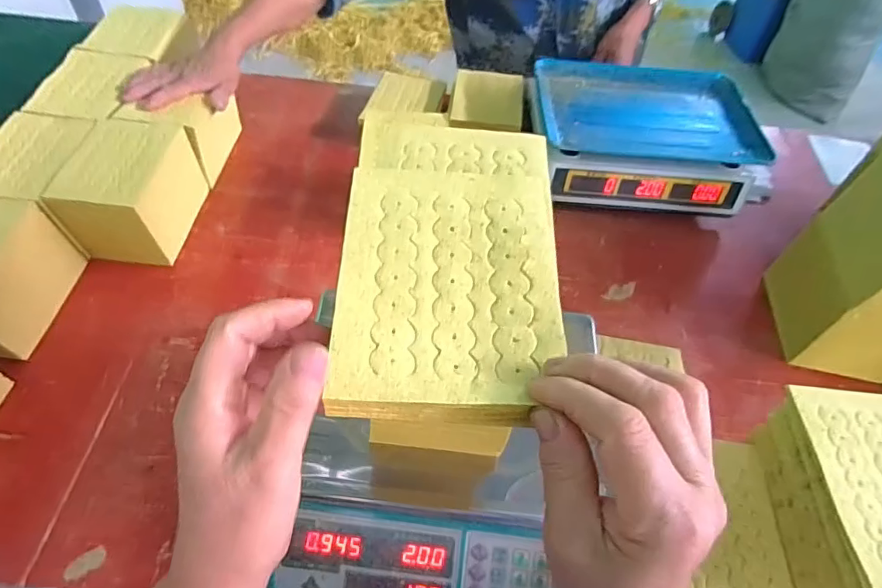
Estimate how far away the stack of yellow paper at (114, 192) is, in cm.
68.4
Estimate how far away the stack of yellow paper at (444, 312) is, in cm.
27.4
